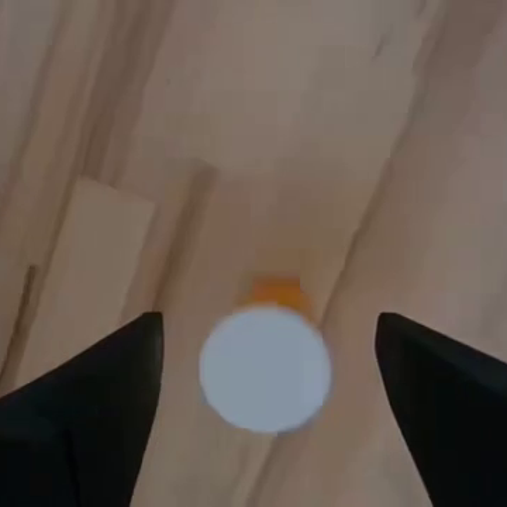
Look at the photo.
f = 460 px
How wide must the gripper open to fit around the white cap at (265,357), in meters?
0.044 meters
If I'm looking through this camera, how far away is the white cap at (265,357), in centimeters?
15.4 centimeters
